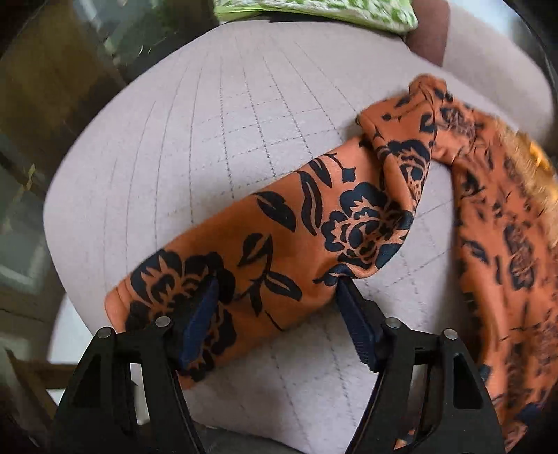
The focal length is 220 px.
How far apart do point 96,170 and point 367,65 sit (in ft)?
1.648

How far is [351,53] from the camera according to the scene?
301 mm

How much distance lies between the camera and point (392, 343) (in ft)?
0.216

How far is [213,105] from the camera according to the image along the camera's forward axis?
25.8 centimetres

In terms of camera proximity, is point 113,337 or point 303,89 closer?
point 113,337

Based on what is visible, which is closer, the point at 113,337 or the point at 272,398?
the point at 113,337

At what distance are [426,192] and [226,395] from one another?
242 millimetres

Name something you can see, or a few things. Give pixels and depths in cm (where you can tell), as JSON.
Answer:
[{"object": "green pillow", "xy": [314, 9]}, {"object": "sleeve", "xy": [279, 244], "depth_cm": 13.6}]

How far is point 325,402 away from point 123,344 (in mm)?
133

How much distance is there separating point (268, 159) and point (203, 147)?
0.268 ft

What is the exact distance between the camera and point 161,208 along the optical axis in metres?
0.196

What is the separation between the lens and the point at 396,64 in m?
0.286

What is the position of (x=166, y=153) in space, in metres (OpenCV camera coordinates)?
(-0.137, -0.092, 0.230)

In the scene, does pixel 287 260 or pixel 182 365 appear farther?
pixel 287 260

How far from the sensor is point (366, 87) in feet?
0.810

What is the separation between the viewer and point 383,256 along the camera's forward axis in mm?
123

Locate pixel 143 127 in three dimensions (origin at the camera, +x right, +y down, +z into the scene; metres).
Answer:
(-0.217, -0.162, 0.271)

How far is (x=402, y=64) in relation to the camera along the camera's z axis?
0.288 metres
